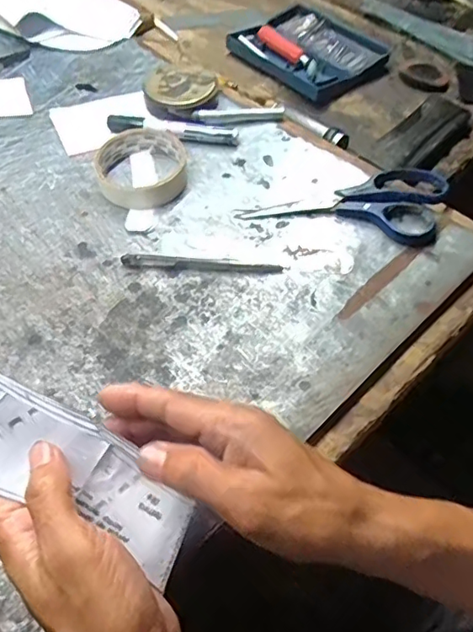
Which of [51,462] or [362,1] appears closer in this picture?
[51,462]

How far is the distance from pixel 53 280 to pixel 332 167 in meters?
0.273

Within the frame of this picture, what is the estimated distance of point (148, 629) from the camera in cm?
24.8

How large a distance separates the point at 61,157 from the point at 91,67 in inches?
6.13

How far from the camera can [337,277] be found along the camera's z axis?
447 millimetres

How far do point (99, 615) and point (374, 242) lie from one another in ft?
1.127

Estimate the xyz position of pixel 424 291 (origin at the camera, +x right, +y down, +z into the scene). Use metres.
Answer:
(0.146, -0.019, 0.432)

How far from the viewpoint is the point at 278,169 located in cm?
52.3

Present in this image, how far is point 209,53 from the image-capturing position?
694 mm

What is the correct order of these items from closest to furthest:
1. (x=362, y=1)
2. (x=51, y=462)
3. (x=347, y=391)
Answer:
(x=51, y=462) < (x=347, y=391) < (x=362, y=1)

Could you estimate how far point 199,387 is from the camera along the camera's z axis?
39.7cm

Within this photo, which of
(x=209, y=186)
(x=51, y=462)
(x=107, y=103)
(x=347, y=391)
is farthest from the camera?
(x=107, y=103)

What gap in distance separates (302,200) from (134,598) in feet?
1.140

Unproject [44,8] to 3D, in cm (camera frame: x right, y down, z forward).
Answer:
(-23.5, -37.7, 67.2)

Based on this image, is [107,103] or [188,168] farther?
[107,103]

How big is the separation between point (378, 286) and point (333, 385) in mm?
97

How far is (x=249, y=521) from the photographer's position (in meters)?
0.259

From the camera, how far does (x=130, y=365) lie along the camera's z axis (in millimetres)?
409

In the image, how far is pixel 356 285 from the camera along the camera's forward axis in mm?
442

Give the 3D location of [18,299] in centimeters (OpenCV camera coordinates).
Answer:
(-17.4, -1.3, 44.2)

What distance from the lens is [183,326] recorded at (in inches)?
16.82

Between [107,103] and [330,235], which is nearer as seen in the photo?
[330,235]

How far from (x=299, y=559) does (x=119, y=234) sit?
0.312 meters
